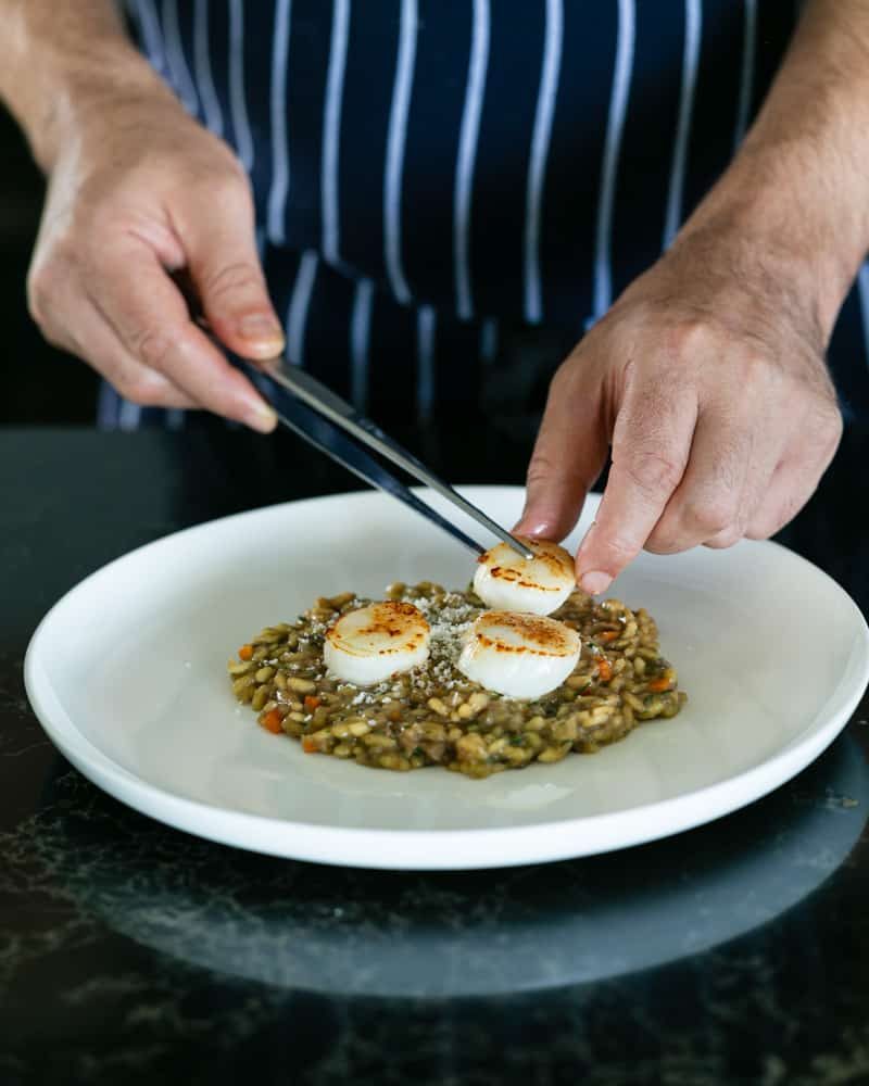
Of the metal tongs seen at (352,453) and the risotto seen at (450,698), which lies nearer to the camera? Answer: the risotto
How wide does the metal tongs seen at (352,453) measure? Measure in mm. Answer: ~17 mm
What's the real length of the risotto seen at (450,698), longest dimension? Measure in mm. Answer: ~129 mm
